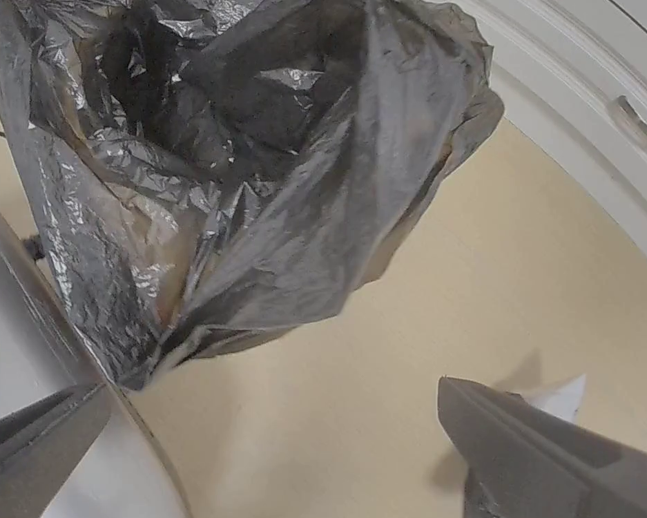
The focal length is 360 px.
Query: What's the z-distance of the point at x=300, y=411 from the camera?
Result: 37.6 cm
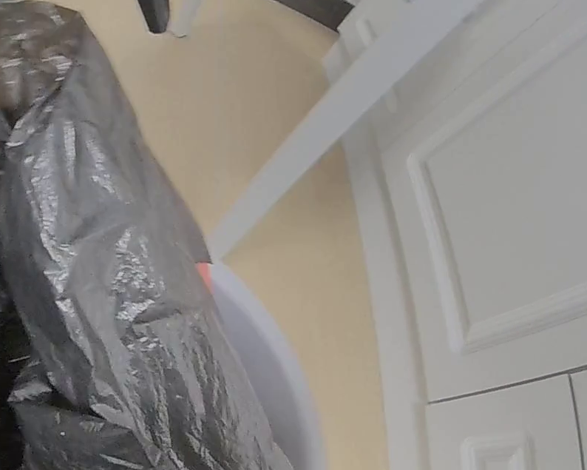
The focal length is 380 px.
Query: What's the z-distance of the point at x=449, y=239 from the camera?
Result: 49.9 cm
